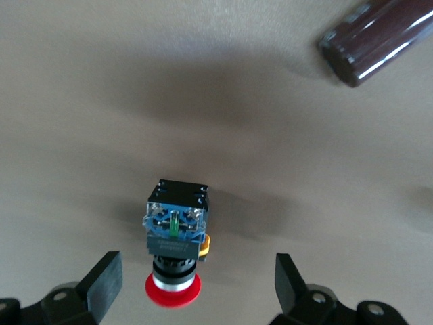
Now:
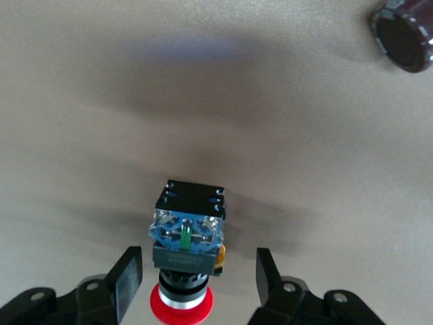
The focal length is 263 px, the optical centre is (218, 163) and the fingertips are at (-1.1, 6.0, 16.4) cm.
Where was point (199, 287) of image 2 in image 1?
[188, 271]
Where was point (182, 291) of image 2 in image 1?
[172, 275]
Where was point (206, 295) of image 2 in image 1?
[194, 279]
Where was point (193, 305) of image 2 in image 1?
[182, 287]
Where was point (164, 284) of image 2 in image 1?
[156, 269]
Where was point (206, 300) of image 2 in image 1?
[195, 284]
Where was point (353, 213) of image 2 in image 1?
[320, 206]
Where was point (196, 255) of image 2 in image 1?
[183, 242]
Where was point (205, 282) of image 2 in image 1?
[193, 267]
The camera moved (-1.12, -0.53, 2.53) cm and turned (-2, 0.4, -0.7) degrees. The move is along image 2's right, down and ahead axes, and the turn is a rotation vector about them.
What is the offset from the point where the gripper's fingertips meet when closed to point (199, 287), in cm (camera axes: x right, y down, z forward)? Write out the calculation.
Match in image 1: (188, 271)
Lens distortion: small
Without the rotation = (188, 271) rotated by (2, -0.4, 0.7) degrees = (185, 260)
Shift in y = 260 − 287 = -27 px
Pixels from centre = 260 − 163 = 97 px
Depth = (focal length × move down − pixels from centre × move ahead) / shift = (263 × (-0.53) − 97 × 2.53) / (-27) = (-139.39 − 245.41) / (-27) = -384.8 / (-27) = 14.3 cm
Right of the camera = (x − centre x) × depth / focal length = (199 − 218) × 14.3 / 263 = -1.0 cm
Down from the camera = (y − centre y) × depth / focal length = (287 − 163) × 14.3 / 263 = 6.7 cm
Offset = (right, down, depth) − fingertips = (-1.0, 6.7, 14.3) − (-1.1, 6.0, 16.4) = (0.1, 0.7, -2.1) cm
Between the fingers? yes
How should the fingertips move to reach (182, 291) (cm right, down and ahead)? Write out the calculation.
Match in image 1: (172, 275)
Lens distortion: small
Without the rotation = (172, 275) rotated by (2, -0.4, 0.7) degrees = (169, 264)
Shift in y = 264 − 291 = -27 px
Pixels from centre = 264 − 163 = 101 px
Depth = (focal length × move down − pixels from centre × move ahead) / shift = (263 × (-0.53) − 101 × 2.53) / (-27) = (-139.39 − 255.53) / (-27) = -394.92 / (-27) = 14.6 cm
Right of the camera = (x − centre x) × depth / focal length = (182 − 218) × 14.6 / 263 = -2.0 cm
Down from the camera = (y − centre y) × depth / focal length = (291 − 163) × 14.6 / 263 = 7.1 cm
Offset = (right, down, depth) − fingertips = (-2.0, 7.1, 14.6) − (-1.1, 6.0, 16.4) = (-0.9, 1.1, -1.8) cm
Between the fingers? yes
